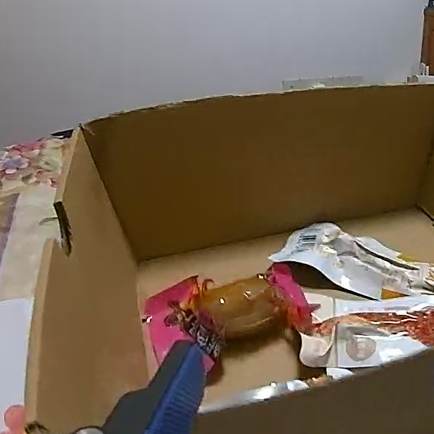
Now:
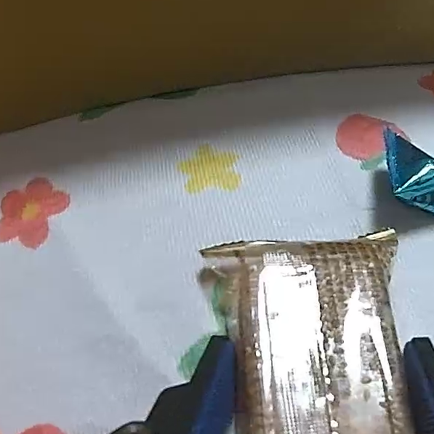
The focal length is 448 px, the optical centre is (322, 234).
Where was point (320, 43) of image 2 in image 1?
out of view
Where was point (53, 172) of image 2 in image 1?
out of view
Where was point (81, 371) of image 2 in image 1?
out of view
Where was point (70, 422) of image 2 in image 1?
out of view
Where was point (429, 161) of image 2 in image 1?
out of view
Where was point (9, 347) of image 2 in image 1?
out of view
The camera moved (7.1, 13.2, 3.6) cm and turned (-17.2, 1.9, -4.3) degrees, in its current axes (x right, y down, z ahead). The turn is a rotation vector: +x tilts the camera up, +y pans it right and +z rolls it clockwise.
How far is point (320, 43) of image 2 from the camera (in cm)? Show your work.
In image 1: out of view, so can't triangulate
Depth ≈ 20.2 cm
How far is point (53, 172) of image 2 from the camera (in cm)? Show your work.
In image 1: out of view, so can't triangulate
Depth ≈ 16.1 cm
